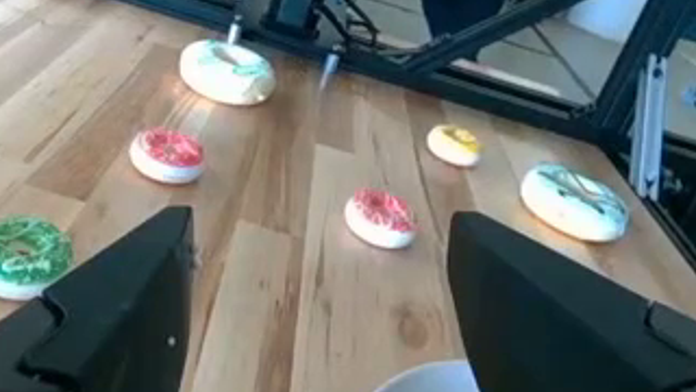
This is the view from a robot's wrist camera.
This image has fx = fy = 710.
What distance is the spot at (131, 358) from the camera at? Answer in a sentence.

Judging by eye, the spot at (131, 358) is 2.8 inches from the camera.

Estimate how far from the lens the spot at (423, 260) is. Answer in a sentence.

The camera is separated from the spot at (423, 260) by 18.7 inches.

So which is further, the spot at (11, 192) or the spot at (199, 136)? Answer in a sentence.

From the camera's viewpoint, the farther of the spot at (11, 192) and the spot at (199, 136) is the spot at (199, 136).

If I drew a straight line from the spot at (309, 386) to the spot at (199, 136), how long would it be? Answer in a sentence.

The Euclidean distance from the spot at (309, 386) to the spot at (199, 136) measures 9.4 inches.

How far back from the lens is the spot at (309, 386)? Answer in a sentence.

The distance between the lens and the spot at (309, 386) is 13.5 inches.

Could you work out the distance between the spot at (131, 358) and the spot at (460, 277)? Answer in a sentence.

The segment joining the spot at (131, 358) and the spot at (460, 277) has a length of 2.1 inches.

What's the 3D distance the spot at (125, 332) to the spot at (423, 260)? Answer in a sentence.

The straight-line distance between the spot at (125, 332) and the spot at (423, 260) is 16.3 inches.

